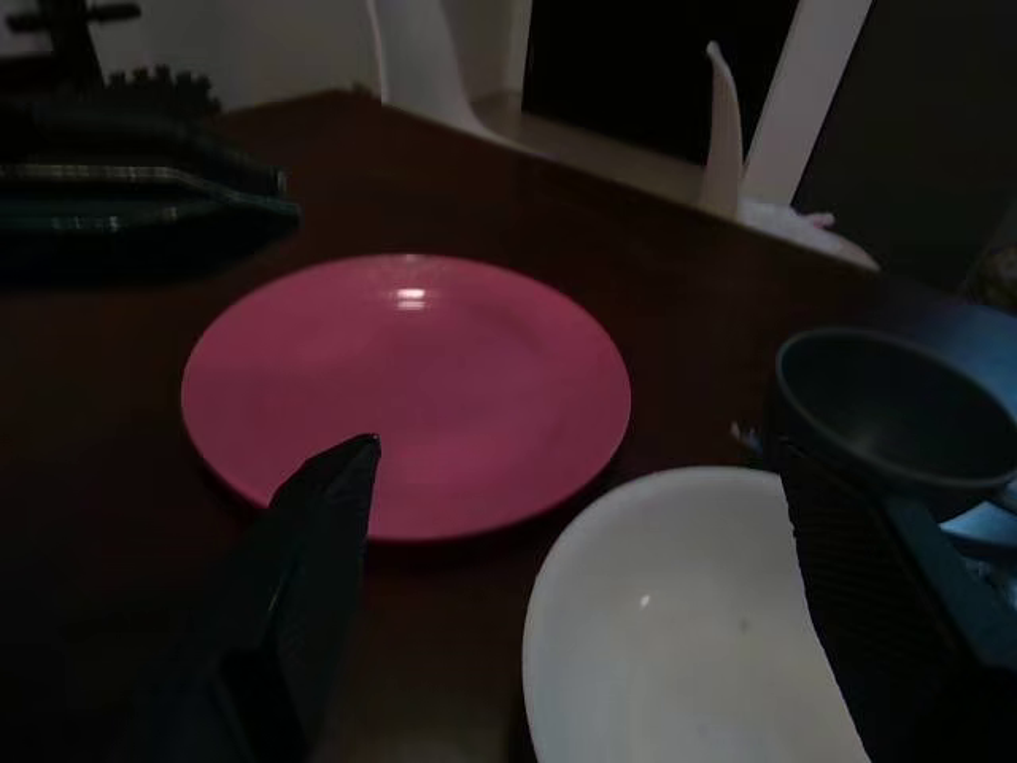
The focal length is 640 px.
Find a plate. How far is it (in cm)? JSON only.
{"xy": [488, 385], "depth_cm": 32.1}
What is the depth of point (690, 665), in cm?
21.2
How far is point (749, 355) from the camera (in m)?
0.373
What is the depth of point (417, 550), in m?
0.241
